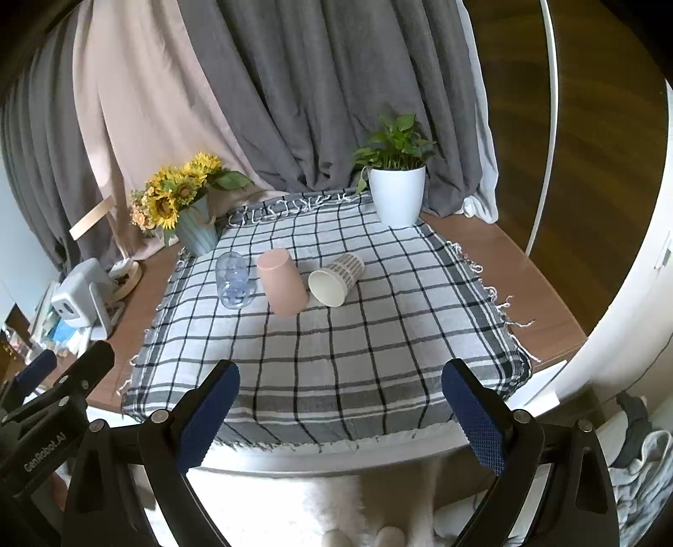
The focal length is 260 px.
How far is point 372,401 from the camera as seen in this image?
0.322m

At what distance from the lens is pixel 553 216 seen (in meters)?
0.370

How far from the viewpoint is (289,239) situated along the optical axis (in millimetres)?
647

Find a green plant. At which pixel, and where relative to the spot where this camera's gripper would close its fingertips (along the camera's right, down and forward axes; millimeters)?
[398, 194], offset (131, -252, 423)

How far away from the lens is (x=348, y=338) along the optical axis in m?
0.402

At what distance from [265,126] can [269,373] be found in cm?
58.9

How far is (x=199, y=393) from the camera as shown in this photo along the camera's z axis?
0.079 m

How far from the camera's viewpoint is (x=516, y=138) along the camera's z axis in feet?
1.321

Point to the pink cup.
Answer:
(282, 280)

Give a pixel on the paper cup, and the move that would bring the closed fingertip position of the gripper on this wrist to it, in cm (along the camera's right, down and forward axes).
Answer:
(336,278), offset (-0.6, -5.4, 29.1)

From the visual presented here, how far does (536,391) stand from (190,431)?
632 millimetres

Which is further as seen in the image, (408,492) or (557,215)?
(408,492)

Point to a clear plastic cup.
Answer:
(235, 279)

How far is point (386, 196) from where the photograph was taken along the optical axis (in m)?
0.564

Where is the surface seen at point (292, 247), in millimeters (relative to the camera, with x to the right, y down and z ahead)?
(-115, -101, 615)

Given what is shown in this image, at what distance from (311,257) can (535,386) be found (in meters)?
0.559

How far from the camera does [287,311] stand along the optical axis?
0.451 metres

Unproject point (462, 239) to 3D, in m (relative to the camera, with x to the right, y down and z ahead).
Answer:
(0.290, -0.119, 0.561)

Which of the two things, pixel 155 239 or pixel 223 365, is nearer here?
pixel 223 365

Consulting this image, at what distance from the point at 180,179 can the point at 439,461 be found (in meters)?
1.262
